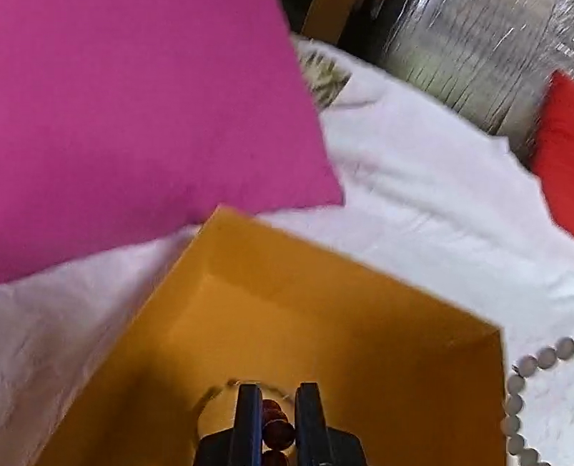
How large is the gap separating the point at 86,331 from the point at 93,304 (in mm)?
23

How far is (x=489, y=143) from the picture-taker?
633mm

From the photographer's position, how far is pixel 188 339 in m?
0.255

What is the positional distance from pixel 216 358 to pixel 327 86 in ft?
1.169

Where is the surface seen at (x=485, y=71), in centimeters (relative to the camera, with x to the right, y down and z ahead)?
(46.0, -38.6, 90.5)

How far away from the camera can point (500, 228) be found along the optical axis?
543 millimetres

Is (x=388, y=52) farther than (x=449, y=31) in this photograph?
Yes

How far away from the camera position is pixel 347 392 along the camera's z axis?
0.849 feet

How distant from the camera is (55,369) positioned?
21.6 cm

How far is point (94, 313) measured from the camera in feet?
0.835

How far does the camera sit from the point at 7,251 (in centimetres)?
22.8

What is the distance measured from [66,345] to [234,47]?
0.259m

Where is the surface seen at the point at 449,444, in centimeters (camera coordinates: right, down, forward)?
(10.1, 12.6, 23.2)

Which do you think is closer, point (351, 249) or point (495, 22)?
point (351, 249)

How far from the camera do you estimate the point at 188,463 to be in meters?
0.194

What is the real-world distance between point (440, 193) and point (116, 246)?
410mm
